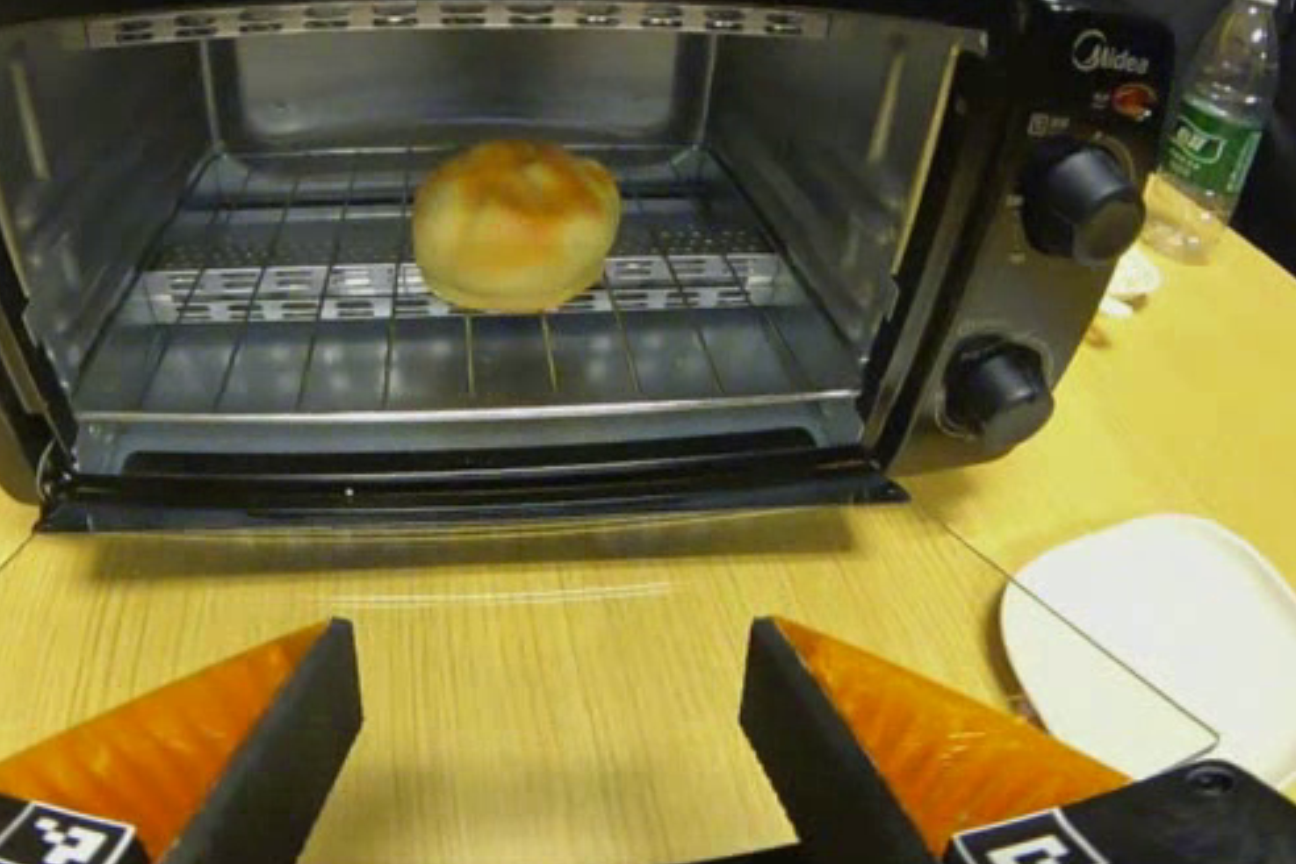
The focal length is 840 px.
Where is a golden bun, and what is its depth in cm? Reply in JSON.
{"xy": [520, 204], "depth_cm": 24.7}
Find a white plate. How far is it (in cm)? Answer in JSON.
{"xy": [1176, 651], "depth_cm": 19.9}
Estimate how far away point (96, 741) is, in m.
0.090
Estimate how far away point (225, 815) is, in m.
0.079
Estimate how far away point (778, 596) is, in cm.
23.4
